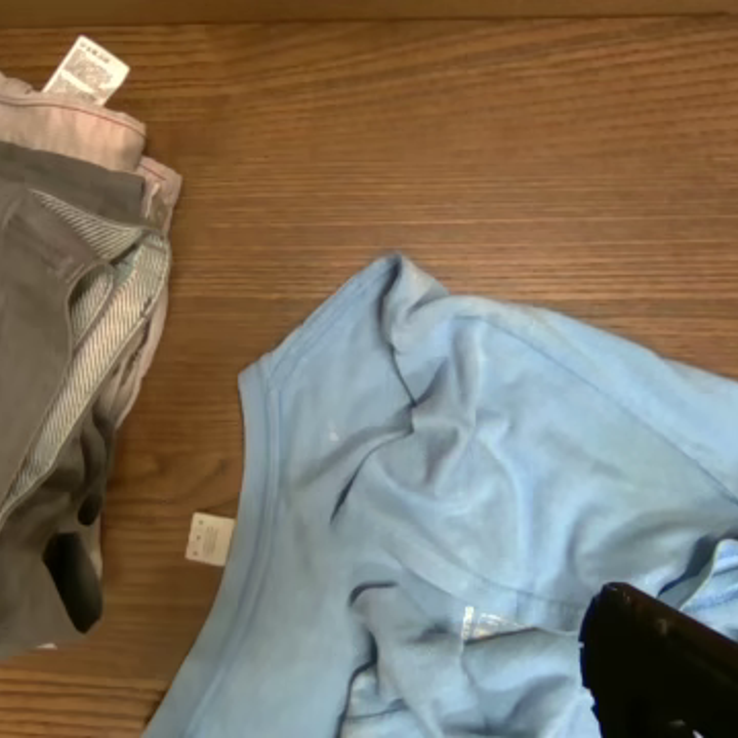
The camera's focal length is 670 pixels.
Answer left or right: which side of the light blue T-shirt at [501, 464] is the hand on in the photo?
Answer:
left
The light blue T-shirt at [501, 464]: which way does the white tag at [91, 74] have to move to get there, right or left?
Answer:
right
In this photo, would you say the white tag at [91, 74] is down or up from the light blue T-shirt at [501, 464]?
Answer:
up
